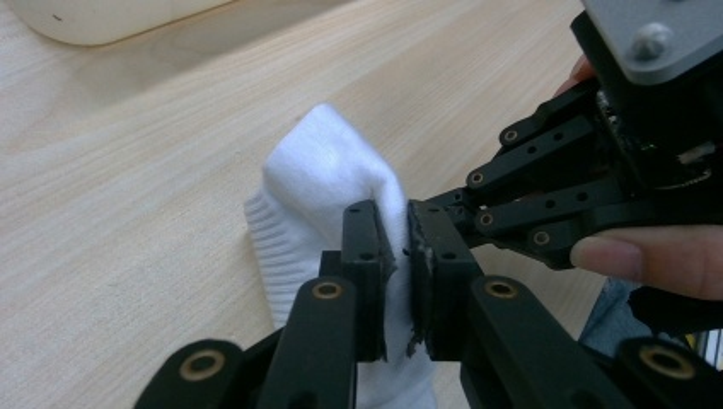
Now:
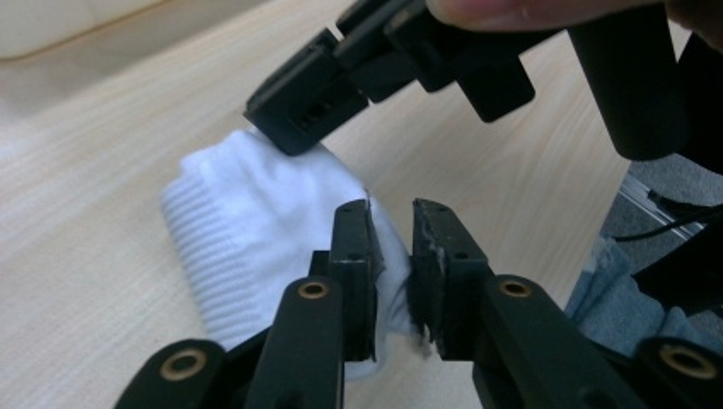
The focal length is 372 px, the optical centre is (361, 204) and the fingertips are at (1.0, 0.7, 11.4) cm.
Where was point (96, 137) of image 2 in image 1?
[171, 132]
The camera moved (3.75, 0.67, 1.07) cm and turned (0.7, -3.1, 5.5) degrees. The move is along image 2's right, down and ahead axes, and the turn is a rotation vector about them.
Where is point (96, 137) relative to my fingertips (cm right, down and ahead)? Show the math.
In image 1: (171, 132)
Lens distortion: small
Without the rotation = (171, 132) rotated by (-0.7, 3.1, -5.5) degrees = (190, 156)
Parallax in x = 190 - 96 = 94 px
Pixels from centre = 190 - 361 = -171 px
Depth = (focal length * move right - pixels from centre * move ahead) / parallax = (372 * 3.75 - (-171) * 1.07) / 94 = (1395 - (-182.97)) / 94 = 1577.97 / 94 = 16.8 cm
Right of the camera: about -12.1 cm
Down from the camera: about -3.1 cm
From the fingertips = (right, down, depth) - fingertips = (-12.1, -3.1, 16.8) - (1.0, 0.7, 11.4) = (-13.1, -3.8, 5.4) cm
Between the fingers? no
